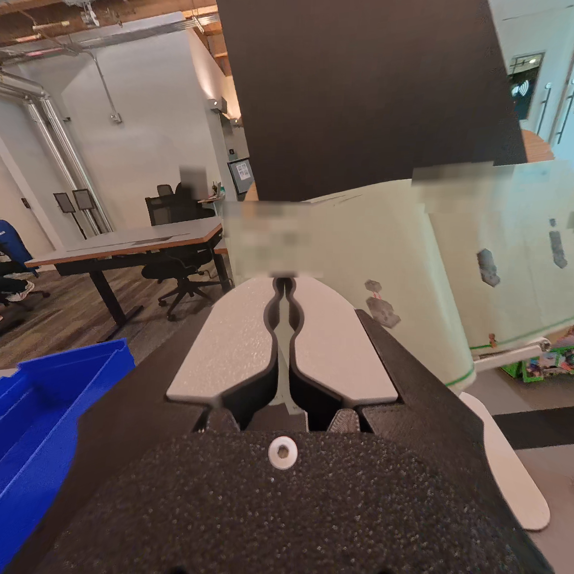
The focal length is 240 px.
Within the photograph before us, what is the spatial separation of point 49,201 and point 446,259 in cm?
546.2

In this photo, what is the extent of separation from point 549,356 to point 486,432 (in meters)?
0.17

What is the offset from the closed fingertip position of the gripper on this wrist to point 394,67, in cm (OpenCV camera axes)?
(10.8, -20.9, 9.6)

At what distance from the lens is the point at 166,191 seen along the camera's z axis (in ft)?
12.45

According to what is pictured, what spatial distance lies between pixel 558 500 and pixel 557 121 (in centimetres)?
582.9

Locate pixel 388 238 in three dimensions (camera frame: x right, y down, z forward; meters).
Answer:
(0.088, -0.042, 0.209)

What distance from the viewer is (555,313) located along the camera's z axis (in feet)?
0.79

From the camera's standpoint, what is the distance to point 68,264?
161.6 cm

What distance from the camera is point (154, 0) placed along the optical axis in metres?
2.94

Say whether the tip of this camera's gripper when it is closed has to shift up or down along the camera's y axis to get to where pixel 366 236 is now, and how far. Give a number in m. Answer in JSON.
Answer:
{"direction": "up", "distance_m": 0.034}

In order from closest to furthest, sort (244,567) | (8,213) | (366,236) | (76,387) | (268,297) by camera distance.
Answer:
(244,567)
(268,297)
(366,236)
(76,387)
(8,213)

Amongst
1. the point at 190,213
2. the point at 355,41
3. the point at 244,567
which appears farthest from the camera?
the point at 190,213

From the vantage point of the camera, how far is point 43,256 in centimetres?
167.7

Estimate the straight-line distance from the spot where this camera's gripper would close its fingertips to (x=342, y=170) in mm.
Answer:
142

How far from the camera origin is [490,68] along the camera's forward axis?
0.824 feet

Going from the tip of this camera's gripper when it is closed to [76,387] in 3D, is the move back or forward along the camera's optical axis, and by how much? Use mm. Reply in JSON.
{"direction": "forward", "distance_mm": 343}

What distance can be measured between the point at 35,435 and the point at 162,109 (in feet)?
15.16

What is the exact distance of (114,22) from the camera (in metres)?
2.79

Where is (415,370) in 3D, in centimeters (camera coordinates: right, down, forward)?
(3.8, 2.5, 7.2)

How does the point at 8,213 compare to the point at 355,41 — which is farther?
the point at 8,213

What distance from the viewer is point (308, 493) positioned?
0.143 feet

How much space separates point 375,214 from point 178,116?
15.327ft

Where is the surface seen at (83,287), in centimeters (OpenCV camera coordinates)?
(-273.4, 0.2, 324.2)

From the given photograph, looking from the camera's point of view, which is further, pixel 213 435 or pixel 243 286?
pixel 243 286

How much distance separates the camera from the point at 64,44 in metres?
3.00

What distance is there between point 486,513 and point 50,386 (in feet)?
2.25

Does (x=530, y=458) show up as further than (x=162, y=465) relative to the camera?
Yes
